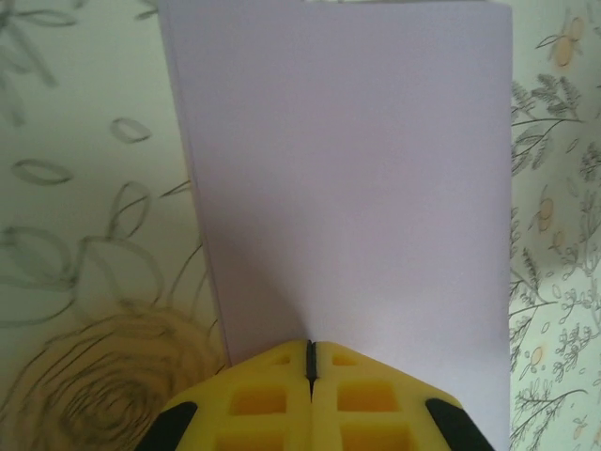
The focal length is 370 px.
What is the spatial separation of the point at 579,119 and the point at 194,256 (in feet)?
0.540

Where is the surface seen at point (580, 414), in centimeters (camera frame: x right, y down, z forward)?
(15.9, 10.8, 20.8)

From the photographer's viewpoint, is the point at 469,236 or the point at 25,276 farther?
the point at 469,236

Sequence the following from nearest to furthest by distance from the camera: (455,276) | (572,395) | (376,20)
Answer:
1. (376,20)
2. (455,276)
3. (572,395)

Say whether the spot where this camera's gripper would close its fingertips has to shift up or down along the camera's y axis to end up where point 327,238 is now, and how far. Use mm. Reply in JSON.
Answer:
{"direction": "up", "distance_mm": 31}

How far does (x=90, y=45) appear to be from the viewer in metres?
0.061

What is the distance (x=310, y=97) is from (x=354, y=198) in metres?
0.028

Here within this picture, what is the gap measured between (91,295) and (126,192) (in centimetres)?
2.0

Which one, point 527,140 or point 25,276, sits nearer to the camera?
point 25,276

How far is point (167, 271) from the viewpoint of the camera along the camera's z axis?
7.4cm

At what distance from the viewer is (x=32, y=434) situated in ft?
0.217

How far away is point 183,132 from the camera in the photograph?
71 millimetres

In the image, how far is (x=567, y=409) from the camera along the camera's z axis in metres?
0.197

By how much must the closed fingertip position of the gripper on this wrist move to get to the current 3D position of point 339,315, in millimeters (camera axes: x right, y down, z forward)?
(8, -10, 7)

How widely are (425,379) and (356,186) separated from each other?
0.250ft

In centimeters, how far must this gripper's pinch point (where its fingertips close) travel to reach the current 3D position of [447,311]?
5.8

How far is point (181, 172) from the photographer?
7.2 cm

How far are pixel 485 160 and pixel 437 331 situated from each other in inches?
2.37

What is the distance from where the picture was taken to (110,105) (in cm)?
6.4

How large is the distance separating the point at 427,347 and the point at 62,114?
11.9cm

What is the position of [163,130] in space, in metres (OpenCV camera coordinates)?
(-0.027, -0.018, 0.069)

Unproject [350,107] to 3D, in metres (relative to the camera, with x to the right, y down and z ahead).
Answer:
(0.012, -0.029, 0.090)

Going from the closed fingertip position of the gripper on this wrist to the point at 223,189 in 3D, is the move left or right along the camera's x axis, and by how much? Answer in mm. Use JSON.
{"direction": "left", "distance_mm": 19}

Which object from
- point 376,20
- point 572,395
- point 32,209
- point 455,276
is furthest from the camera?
point 572,395

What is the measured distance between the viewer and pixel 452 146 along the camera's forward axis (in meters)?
0.113

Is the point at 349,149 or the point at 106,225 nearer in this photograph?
the point at 106,225

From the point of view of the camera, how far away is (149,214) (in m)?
0.070
